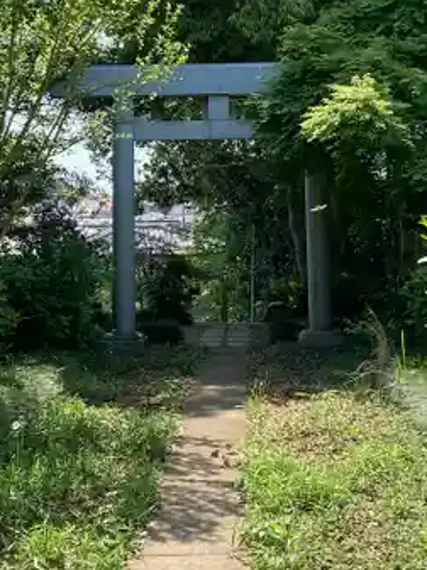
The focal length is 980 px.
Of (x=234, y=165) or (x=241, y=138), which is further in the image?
(x=234, y=165)

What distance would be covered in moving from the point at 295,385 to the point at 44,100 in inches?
127

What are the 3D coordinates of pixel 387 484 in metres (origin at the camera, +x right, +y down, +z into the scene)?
(0.86, 0.99, 4.79)

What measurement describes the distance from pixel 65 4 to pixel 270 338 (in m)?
6.35

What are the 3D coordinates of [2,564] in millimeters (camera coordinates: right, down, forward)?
(-819, 1082, 3764)

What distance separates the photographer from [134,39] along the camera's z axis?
29.3 feet

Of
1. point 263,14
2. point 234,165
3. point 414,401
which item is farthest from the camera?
point 234,165

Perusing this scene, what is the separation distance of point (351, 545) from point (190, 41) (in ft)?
30.4

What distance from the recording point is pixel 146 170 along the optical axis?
1643cm

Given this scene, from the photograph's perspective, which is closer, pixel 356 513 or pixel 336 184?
pixel 356 513

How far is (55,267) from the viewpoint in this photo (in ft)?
33.9

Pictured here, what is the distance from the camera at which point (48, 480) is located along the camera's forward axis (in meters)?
4.81

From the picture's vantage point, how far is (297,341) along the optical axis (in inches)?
460

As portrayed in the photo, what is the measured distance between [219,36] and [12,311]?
5.34m

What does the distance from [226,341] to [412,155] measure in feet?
15.8

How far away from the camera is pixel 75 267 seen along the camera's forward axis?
34.2ft

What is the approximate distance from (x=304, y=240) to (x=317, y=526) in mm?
9026

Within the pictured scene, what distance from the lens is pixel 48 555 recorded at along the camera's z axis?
3.92 meters

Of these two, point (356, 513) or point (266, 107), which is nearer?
point (356, 513)

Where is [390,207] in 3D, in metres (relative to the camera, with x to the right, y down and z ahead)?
(1.72, -0.75, 9.49)

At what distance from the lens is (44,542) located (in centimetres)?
399

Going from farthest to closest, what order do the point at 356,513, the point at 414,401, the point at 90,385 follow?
the point at 90,385 > the point at 414,401 > the point at 356,513

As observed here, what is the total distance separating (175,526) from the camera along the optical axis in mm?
4612
